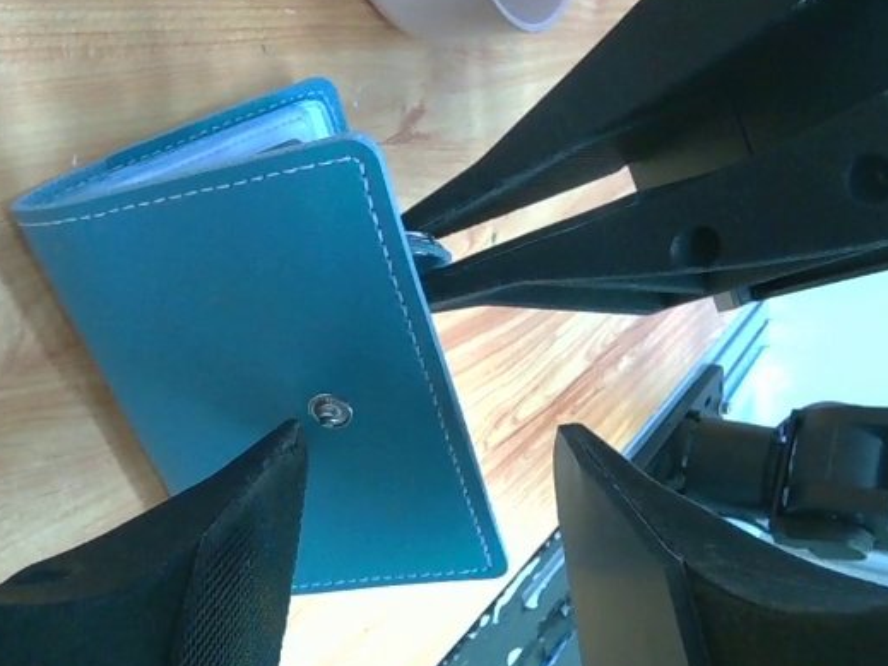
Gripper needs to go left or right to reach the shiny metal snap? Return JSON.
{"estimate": "left"}
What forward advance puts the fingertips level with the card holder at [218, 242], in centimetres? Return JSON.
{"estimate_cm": 1.3}
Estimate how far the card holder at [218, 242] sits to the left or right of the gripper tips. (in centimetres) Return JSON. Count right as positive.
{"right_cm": -3.8}
